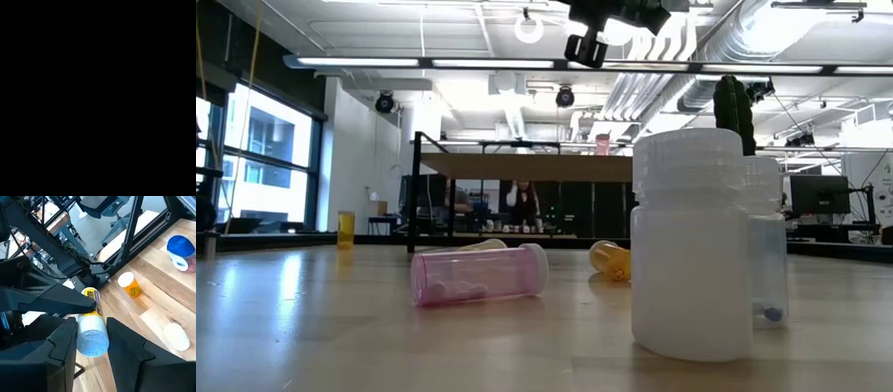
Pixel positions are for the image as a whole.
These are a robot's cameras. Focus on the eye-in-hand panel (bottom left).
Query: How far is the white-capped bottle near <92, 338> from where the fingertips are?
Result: The gap between the jaw tips and the white-capped bottle near <92, 338> is about 13 mm.
